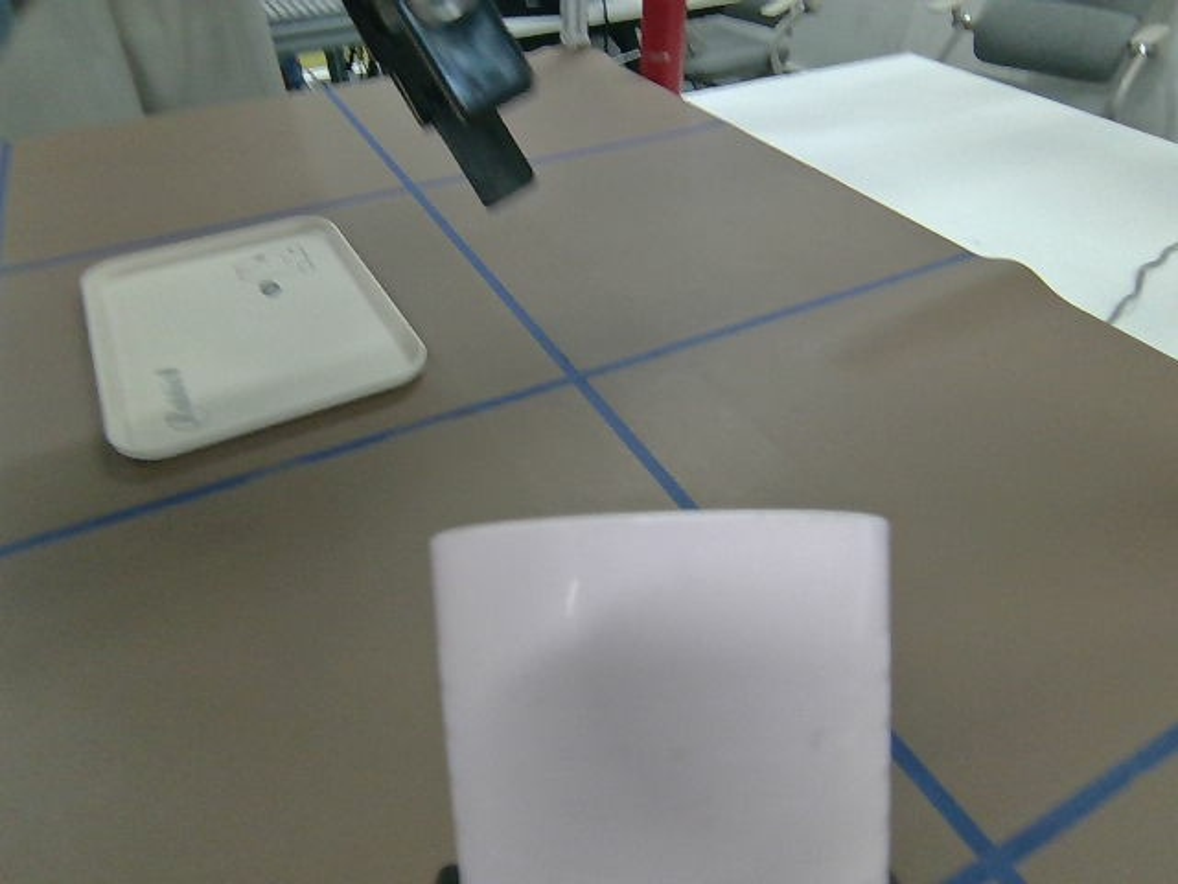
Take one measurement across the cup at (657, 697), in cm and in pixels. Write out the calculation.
True size ≈ 6.0 cm
Edges: (442, 697), (888, 697)
Size in pixels = 888 − 442 = 446 px
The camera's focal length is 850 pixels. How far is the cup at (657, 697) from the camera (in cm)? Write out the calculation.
Distance = focal length × true size ÷ size in pixels = 850 × 6.0 ÷ 446 = 11.4 cm
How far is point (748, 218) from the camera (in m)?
0.835
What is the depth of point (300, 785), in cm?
38.8
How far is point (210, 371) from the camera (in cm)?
64.4
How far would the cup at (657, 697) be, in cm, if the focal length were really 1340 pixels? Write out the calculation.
Distance = focal length × true size ÷ size in pixels = 1340 × 6.0 ÷ 446 = 18.0 cm
